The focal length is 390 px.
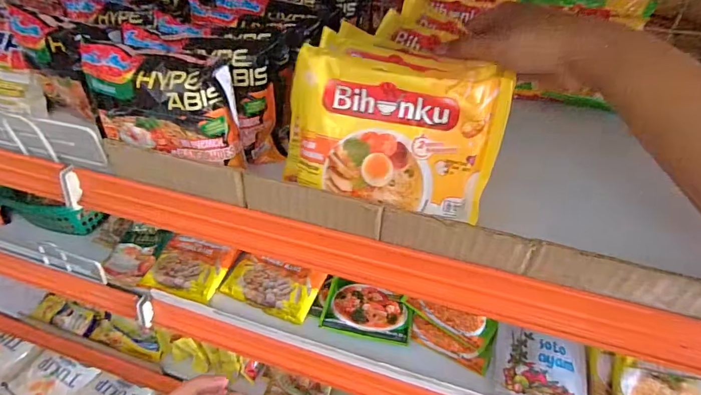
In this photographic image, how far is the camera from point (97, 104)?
322 millimetres

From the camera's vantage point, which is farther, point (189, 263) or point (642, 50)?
point (189, 263)

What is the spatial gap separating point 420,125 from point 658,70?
15.1cm

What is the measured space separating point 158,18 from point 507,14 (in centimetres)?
30.5

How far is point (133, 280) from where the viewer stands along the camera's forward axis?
498mm

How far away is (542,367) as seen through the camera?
408 mm

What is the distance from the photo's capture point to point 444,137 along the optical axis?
0.841 ft

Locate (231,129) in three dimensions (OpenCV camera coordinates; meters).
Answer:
(-0.090, -0.052, 0.299)

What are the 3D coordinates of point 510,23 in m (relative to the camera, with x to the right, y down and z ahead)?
(0.126, -0.136, 0.309)

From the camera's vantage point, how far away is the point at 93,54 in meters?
0.300

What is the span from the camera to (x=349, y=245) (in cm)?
31.2

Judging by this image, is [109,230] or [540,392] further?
[109,230]

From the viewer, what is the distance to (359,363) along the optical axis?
16.86 inches

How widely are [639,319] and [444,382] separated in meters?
0.206

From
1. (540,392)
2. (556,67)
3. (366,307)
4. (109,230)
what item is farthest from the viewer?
(109,230)

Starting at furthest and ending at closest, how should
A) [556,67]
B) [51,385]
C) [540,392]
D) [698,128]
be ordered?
[51,385] > [540,392] > [556,67] > [698,128]

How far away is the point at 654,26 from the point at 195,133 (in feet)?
1.755

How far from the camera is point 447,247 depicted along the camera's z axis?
0.274 m

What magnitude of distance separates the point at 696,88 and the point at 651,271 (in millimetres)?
111

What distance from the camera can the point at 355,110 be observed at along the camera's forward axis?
0.269 m

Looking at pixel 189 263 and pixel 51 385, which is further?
pixel 51 385

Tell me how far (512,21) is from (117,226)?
55.5cm

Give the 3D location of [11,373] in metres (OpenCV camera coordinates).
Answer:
(-0.783, 0.405, 0.911)
